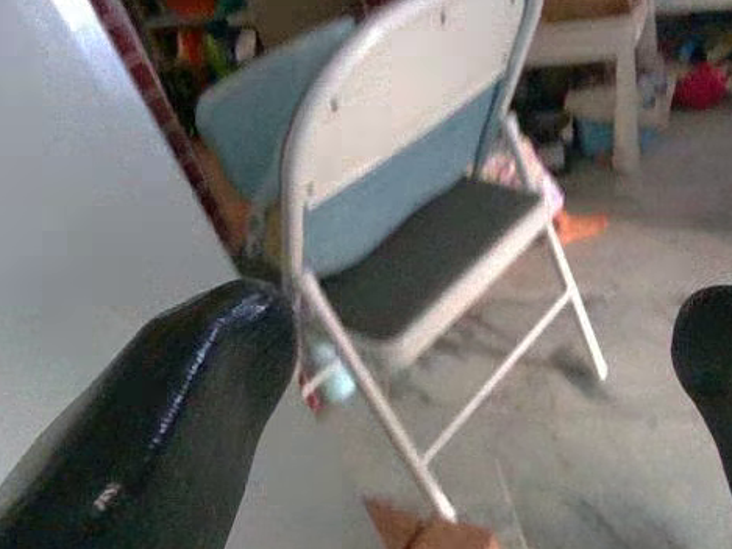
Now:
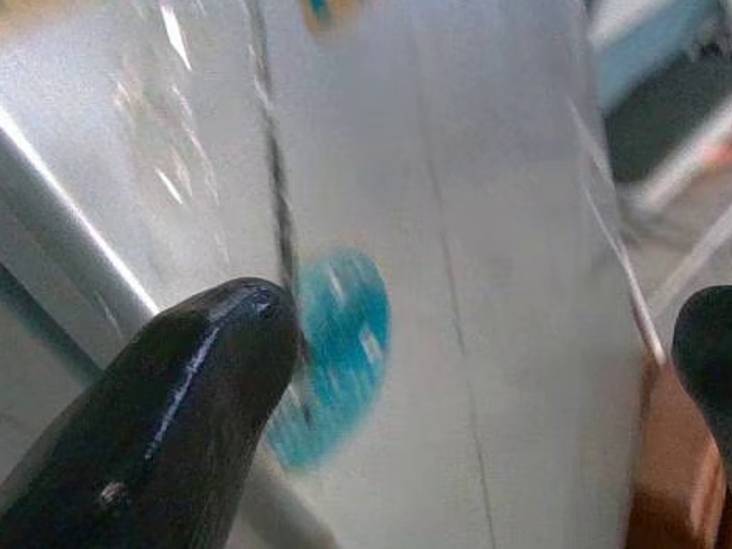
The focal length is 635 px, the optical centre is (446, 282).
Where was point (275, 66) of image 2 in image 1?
out of view
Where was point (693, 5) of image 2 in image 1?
[473, 128]
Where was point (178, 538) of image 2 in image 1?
on the gripper
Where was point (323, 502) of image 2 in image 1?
out of view
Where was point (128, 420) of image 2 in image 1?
on the gripper
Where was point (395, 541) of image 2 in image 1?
out of view
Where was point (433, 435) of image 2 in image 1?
out of view
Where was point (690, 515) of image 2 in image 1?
out of view
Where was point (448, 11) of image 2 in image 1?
out of view
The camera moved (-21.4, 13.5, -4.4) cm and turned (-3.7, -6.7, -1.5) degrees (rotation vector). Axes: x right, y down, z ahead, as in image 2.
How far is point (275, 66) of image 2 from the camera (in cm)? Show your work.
Same point in image 1: out of view, so can't triangulate
Depth ≈ 19.0 cm
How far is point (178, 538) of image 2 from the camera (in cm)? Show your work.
Same point in image 1: it moves with the camera, so can't triangulate
Depth ≈ 6.6 cm
